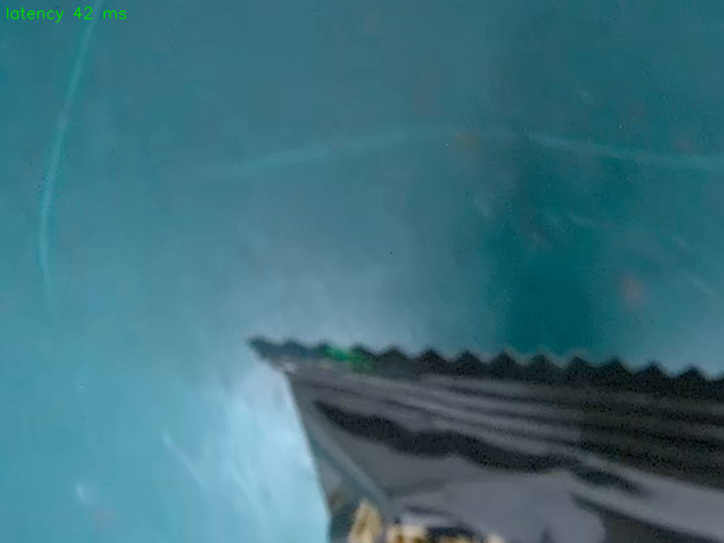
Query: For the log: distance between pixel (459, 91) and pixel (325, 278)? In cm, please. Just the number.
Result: 3.4
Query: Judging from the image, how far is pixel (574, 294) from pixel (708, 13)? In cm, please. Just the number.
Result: 4.1
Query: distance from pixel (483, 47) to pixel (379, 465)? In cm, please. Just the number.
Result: 5.9
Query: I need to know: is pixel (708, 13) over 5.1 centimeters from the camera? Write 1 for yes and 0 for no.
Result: 1
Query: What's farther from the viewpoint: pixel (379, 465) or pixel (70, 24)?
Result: pixel (70, 24)
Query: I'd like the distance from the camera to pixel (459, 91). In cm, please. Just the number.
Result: 9.9
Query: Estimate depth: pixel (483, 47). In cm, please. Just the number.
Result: 9.7
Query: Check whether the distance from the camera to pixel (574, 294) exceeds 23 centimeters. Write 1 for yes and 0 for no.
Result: 0
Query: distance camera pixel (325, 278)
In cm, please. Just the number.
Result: 11.2
